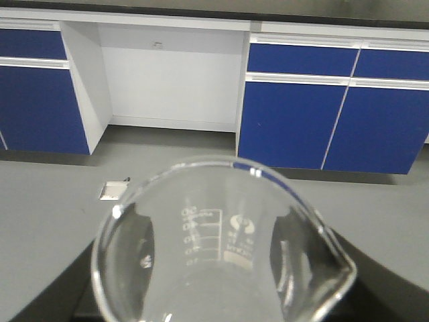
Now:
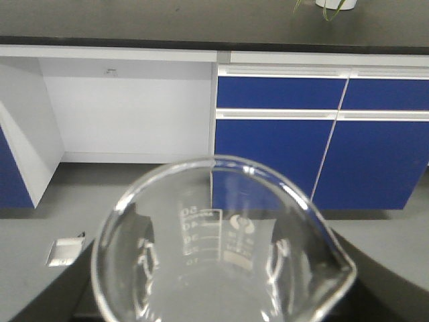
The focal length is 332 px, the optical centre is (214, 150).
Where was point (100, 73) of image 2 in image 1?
[149, 45]
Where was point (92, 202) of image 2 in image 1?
[135, 157]
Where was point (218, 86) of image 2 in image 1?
[250, 52]
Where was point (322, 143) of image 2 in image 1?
[335, 107]
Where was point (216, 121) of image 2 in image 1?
[246, 83]
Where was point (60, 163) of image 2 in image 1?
[108, 125]
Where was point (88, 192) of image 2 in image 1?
[132, 148]
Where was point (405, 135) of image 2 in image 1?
[409, 103]
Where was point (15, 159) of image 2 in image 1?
[80, 109]
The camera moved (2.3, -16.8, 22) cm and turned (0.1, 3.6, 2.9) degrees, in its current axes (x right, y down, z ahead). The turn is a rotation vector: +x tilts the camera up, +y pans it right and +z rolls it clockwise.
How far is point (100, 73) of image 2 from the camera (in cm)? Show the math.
In image 1: (149, 45)
Lens distortion: small
Corrected for the turn = (149, 45) rotated by (-0.1, -3.6, -2.9) degrees = (122, 48)
Disparity in y = 48 − 73 = -25 px
Pixels from centre = 48 − 150 = -102 px
Depth = (focal length × move down − pixels from centre × move ahead) / disparity = (332 × (-16.8) − (-102) × 22) / (-25) = (-5577.6 − (-2244)) / (-25) = -3333.6 / (-25) = 133.3 cm
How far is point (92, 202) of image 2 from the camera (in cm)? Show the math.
In image 1: (135, 157)
Lens distortion: small
Corrected for the turn = (135, 157) rotated by (-0.1, -3.6, -2.9) degrees = (113, 162)
Disparity in y = 162 − 202 = -40 px
Pixels from centre = 162 − 150 = 12 px
Depth = (focal length × move down − pixels from centre × move ahead) / disparity = (332 × (-16.8) − 12 × 22) / (-40) = (-5577.6 − 264) / (-40) = -5841.6 / (-40) = 146.0 cm
